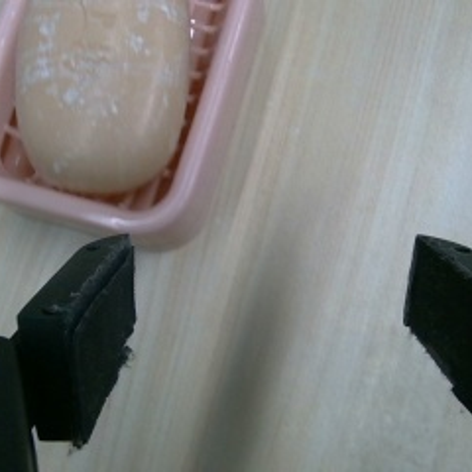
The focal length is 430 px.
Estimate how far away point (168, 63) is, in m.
0.14
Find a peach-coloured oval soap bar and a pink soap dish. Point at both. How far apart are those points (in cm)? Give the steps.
Peach-coloured oval soap bar: pixel (103, 48), depth ≈ 13.2 cm
Pink soap dish: pixel (160, 211), depth ≈ 13.5 cm
Offset across the image ≈ 5.4 cm
Depth offset = 13.5 − 13.2 = 0.3 cm
Total distance = √(offset across the image² + depth offset²) = √(5.4² + 0.3²) = 5.4 cm
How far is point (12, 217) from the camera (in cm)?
17.0
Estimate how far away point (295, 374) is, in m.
0.16
